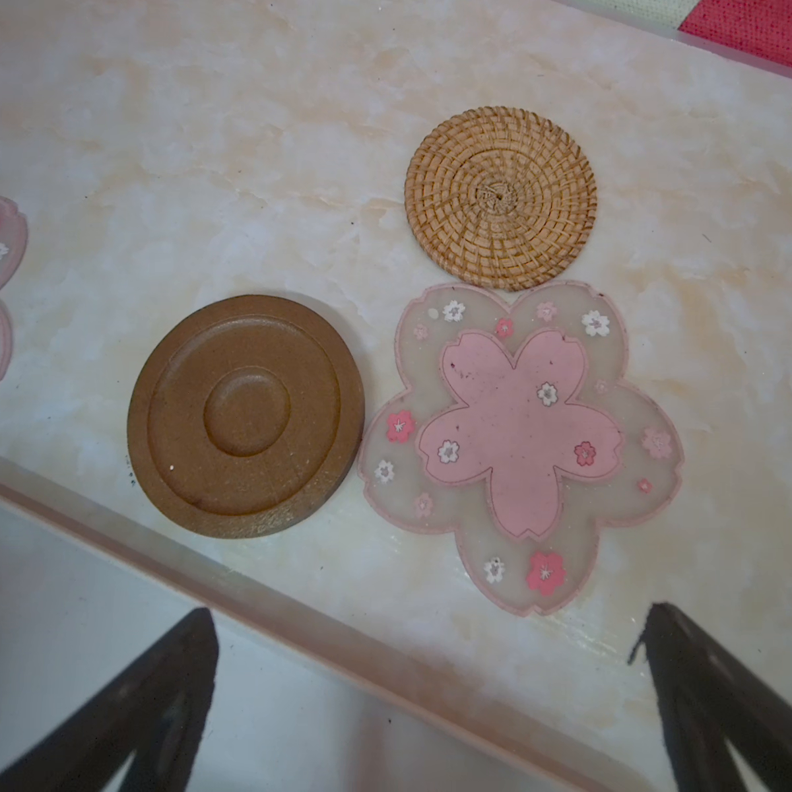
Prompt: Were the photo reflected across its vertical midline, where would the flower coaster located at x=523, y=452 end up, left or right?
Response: left

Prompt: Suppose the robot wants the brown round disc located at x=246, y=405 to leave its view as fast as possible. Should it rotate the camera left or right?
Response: right

